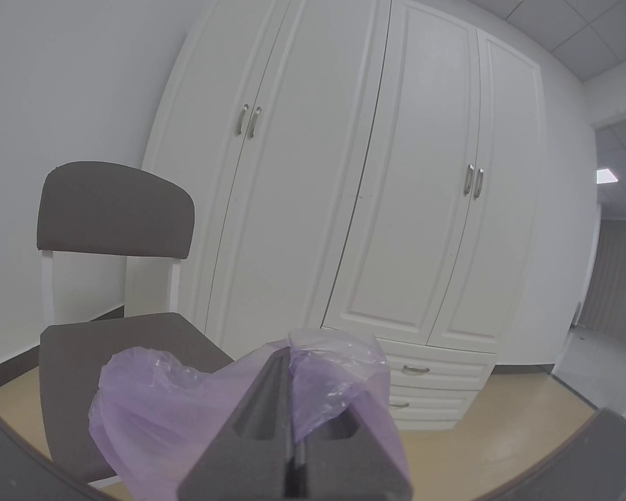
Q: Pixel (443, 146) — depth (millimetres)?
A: 663 mm
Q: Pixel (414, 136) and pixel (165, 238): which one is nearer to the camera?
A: pixel (165, 238)
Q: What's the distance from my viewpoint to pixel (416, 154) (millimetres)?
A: 668 mm
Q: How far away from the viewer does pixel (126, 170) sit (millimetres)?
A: 389 mm
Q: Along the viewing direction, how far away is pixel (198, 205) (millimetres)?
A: 691 mm
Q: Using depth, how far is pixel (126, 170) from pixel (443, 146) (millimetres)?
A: 929 mm
